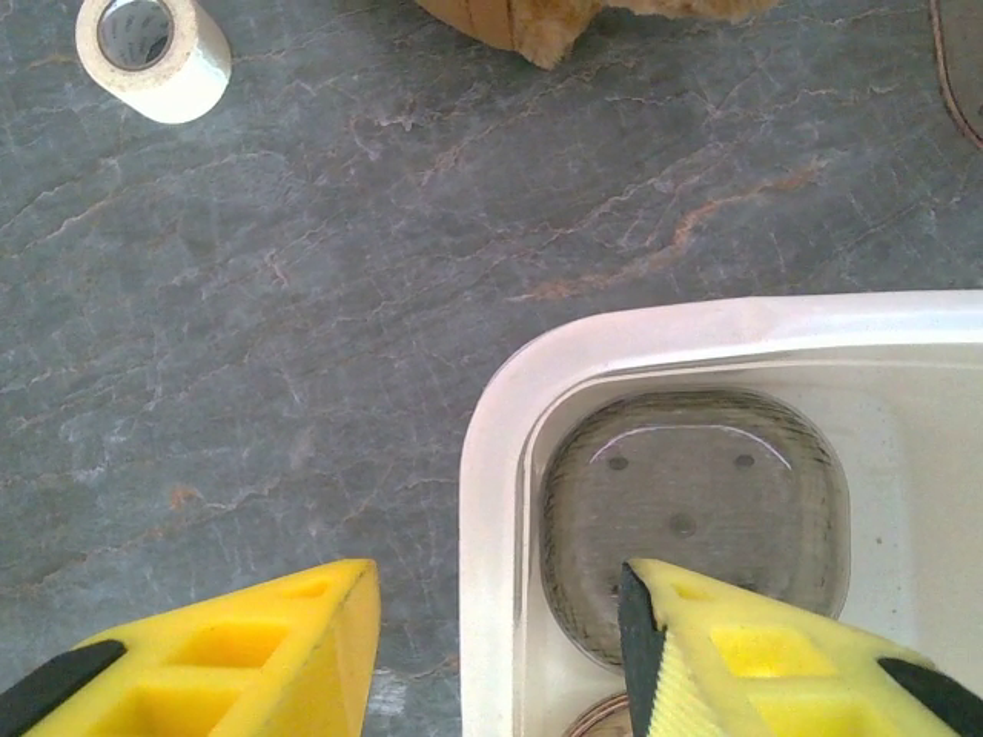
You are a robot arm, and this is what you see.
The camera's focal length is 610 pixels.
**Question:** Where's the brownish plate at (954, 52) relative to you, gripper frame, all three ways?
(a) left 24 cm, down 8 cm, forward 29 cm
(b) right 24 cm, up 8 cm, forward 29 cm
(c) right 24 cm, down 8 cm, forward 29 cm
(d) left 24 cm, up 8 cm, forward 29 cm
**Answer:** (b) right 24 cm, up 8 cm, forward 29 cm

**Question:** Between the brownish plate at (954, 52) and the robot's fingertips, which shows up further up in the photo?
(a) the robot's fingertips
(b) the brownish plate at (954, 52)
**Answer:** (b) the brownish plate at (954, 52)

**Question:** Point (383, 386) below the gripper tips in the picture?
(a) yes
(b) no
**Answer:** (b) no

